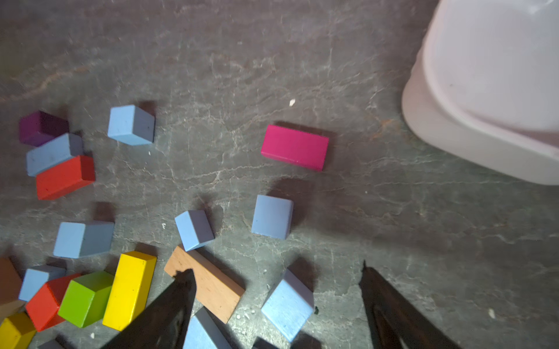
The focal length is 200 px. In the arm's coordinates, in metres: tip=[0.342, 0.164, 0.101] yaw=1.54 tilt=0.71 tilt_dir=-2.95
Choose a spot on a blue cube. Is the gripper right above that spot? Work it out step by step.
Blue cube: at (287, 304)
Where the gripper would land: (295, 253)
Gap right in the picture: about -0.003 m
Gap up in the picture: about -0.030 m
Picture right, in the arm's axes = (cos(yaw), sin(yaw)) = (cos(1.54), sin(1.54)) = (0.031, 1.000)
Picture up, in the arm's axes = (-sin(yaw), cos(yaw)) = (-1.000, 0.031)
Move = gap right * picture right + gap up * picture up = -0.003 * (0.031, 1.000) + (-0.030) * (-1.000, 0.031) = (0.030, -0.004) m
Target = tip + move = (0.342, 0.164) + (0.030, -0.004) = (0.372, 0.160) m
Length of the move = sqrt(0.030^2 + (-0.004)^2) = 0.030 m
Lined up (within 0.02 m)? 0.030 >= 0.02, so no
